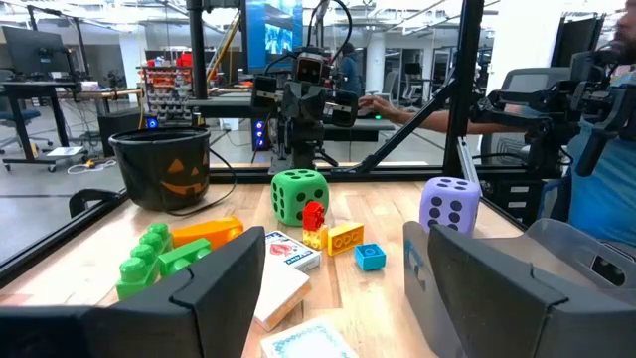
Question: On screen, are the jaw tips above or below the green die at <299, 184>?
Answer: below

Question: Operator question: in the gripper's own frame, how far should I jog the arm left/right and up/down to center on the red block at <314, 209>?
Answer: left 2 centimeters and down 15 centimeters

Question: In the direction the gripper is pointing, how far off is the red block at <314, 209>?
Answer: about 34 centimeters

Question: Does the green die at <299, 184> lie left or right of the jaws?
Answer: left

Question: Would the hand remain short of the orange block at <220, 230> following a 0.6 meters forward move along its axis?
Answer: no

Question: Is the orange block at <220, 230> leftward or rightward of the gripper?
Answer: left

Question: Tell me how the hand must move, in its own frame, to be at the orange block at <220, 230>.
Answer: left 16 centimeters, down 17 centimeters and forward 33 centimeters

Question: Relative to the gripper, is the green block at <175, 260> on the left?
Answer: yes

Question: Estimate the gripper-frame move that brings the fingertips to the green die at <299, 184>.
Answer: left 5 centimeters, down 13 centimeters and forward 39 centimeters

